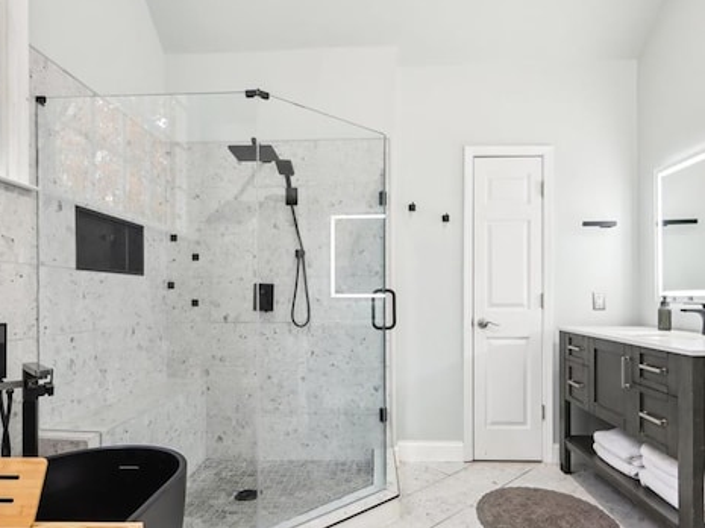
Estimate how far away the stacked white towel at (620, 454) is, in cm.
213.9
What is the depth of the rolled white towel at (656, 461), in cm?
181.8
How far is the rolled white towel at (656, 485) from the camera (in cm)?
179.8
